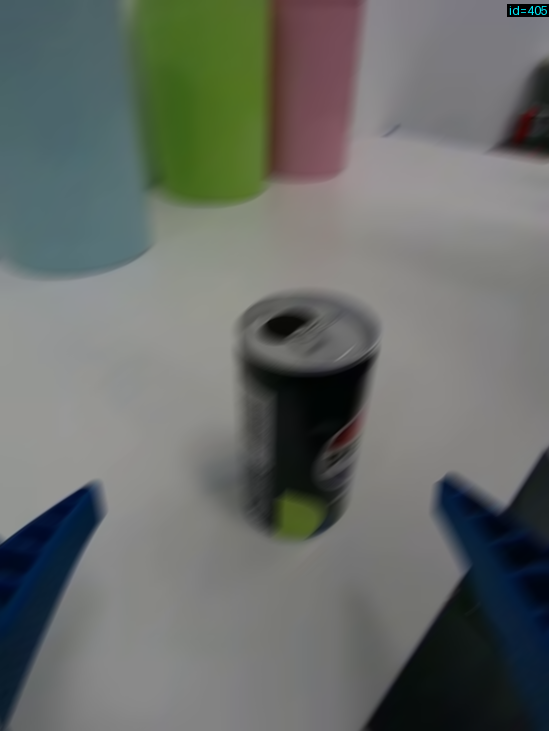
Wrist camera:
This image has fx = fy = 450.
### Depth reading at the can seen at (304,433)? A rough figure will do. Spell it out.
Seventeen centimetres

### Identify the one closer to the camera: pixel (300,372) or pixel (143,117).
Pixel (300,372)

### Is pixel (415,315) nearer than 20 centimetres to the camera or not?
No

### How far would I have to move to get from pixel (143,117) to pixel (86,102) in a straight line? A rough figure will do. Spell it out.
Twenty-eight centimetres

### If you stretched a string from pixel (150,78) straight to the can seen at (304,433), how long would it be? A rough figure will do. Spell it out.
Fifty-five centimetres

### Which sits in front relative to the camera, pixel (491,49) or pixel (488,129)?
Pixel (491,49)

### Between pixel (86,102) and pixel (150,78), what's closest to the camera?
Pixel (86,102)

